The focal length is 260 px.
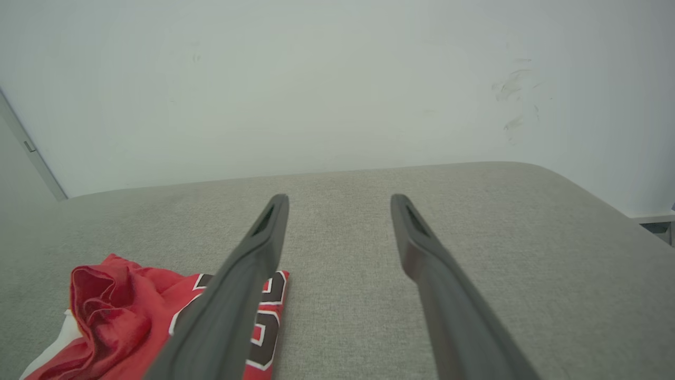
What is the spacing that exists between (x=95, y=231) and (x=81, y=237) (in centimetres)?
1.9

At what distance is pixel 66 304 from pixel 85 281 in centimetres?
11.1

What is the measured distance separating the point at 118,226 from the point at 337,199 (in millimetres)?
358

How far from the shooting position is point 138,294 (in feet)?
0.727

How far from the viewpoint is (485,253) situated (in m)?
0.275

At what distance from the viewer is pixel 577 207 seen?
337 mm

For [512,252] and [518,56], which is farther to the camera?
[518,56]

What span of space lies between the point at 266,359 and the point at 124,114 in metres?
0.827

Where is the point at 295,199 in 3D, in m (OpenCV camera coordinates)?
(-0.067, 0.021, 0.417)

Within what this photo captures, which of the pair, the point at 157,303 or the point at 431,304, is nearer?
the point at 431,304

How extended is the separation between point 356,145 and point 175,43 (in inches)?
19.99

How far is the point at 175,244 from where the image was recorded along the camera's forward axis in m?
0.344

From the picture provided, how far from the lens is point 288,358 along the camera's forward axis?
0.203 meters

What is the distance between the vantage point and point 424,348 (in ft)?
0.651

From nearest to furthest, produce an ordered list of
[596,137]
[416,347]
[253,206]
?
[416,347]
[253,206]
[596,137]

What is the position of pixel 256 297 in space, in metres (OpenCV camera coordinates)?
(-0.023, 0.032, 0.074)

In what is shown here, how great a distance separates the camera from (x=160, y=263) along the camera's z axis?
0.311 m

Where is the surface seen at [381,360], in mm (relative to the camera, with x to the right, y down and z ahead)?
(34, 134, 195)

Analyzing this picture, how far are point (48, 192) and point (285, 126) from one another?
0.904 metres

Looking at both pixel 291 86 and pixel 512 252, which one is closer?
pixel 512 252

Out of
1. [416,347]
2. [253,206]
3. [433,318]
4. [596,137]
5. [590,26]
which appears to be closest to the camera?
[433,318]

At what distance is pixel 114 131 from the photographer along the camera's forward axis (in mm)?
737

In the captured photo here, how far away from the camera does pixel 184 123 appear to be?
698 millimetres
